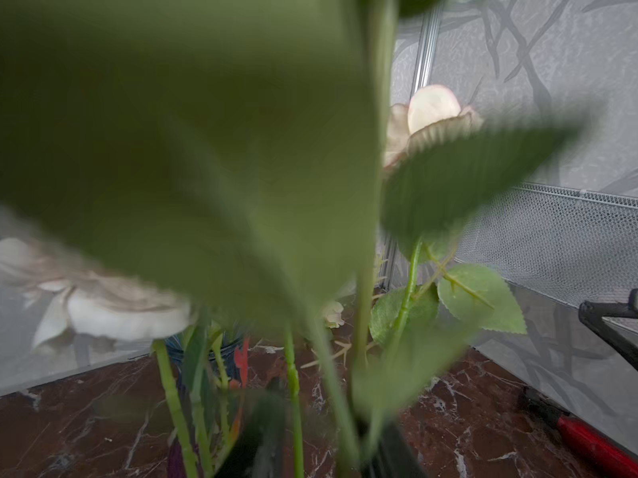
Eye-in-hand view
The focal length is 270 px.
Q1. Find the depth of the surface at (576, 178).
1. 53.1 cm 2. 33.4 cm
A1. 1. 53.1 cm

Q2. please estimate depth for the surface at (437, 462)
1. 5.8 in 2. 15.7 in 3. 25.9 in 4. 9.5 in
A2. 2. 15.7 in

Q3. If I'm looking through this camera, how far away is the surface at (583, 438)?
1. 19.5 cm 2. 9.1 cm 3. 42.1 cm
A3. 3. 42.1 cm

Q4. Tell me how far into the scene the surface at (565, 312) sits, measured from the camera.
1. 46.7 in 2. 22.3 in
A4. 2. 22.3 in

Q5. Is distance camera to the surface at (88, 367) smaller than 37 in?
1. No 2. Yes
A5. 2. Yes

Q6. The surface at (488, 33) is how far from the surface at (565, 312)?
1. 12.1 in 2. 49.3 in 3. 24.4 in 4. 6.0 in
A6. 3. 24.4 in

